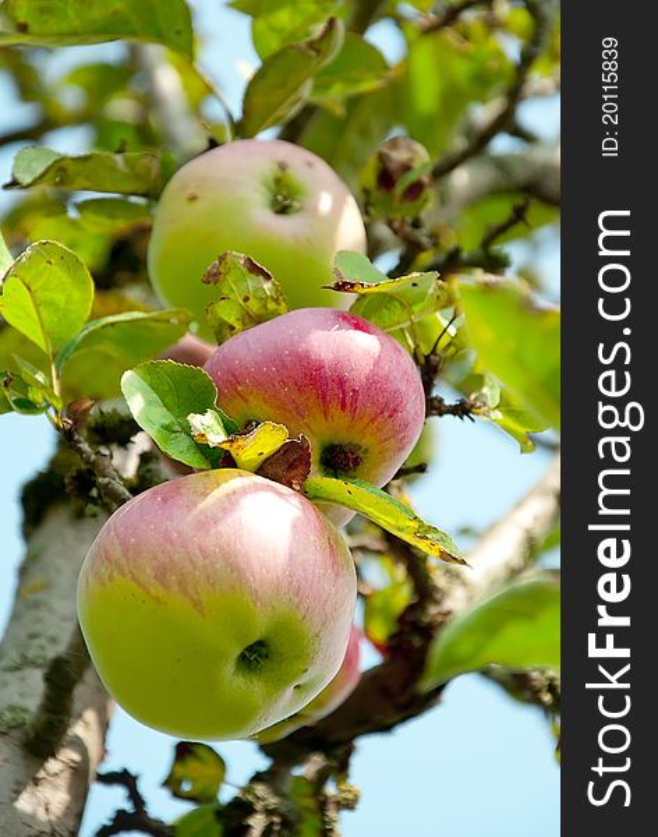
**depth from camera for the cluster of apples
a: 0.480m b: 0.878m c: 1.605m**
a: 0.480m

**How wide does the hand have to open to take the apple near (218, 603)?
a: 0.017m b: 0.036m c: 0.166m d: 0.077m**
d: 0.077m

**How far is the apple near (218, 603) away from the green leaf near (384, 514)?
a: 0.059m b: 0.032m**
a: 0.059m

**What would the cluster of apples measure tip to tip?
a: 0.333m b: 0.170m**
b: 0.170m

